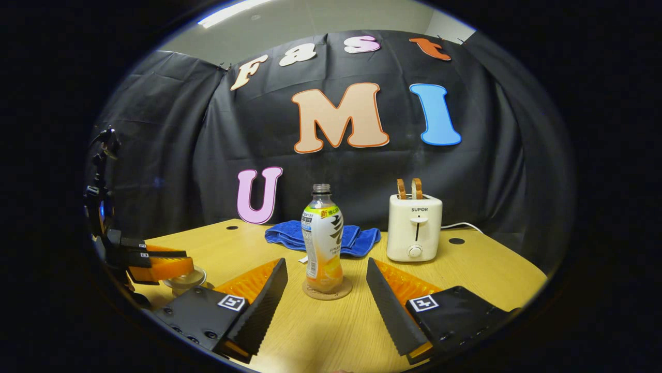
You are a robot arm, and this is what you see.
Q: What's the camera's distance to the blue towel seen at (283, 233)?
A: 46.4cm
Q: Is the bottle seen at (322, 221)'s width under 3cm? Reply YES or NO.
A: NO
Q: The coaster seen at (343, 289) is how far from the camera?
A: 23.7cm
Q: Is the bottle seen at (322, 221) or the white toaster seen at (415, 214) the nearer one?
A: The bottle
